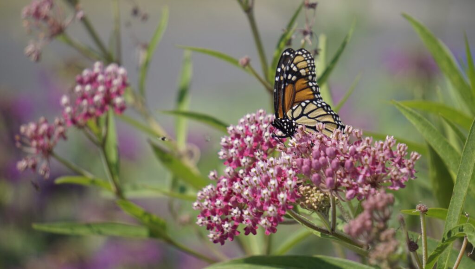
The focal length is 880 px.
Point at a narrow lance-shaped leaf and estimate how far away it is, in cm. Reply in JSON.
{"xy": [94, 229], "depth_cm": 64.6}
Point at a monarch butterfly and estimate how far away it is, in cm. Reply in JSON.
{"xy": [300, 96], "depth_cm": 63.4}
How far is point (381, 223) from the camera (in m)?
0.46
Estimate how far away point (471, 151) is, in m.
0.51
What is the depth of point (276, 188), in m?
0.52
